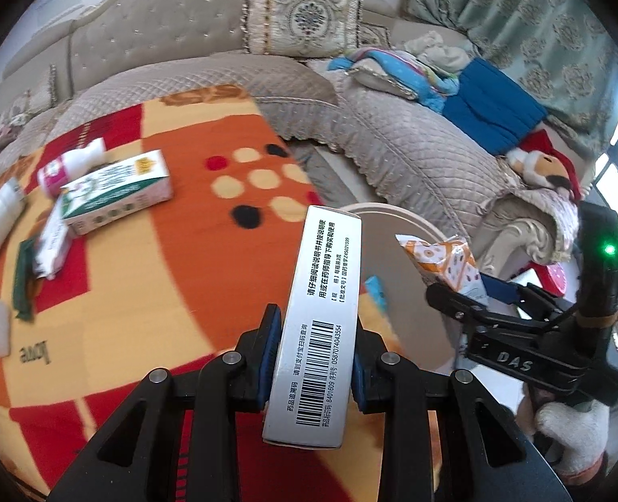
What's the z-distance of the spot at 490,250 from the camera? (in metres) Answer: 0.634
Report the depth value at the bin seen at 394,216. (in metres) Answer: 0.420
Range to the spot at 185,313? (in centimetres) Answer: 18.8
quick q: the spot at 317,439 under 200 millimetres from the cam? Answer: Yes
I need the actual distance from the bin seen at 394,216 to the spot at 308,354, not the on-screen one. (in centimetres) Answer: 38.1
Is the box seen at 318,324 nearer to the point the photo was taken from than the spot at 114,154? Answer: Yes
